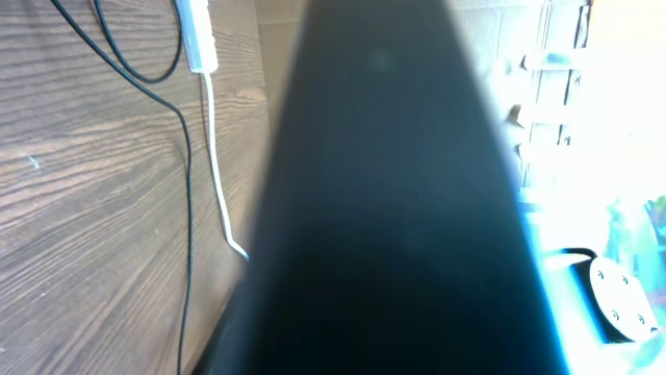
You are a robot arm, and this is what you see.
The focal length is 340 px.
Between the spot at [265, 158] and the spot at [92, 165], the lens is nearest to the spot at [92, 165].
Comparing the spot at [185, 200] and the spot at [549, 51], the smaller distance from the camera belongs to the spot at [185, 200].
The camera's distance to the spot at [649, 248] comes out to 107.1 centimeters.
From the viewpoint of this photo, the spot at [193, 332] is 49.7 centimeters away.
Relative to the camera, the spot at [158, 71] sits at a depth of 43.7 centimeters.
